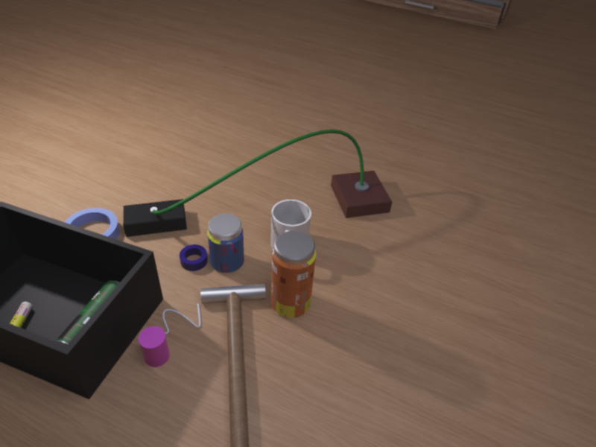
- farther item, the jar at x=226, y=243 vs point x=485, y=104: point x=485, y=104
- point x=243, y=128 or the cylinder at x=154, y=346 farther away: point x=243, y=128
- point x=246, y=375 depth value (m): 0.76
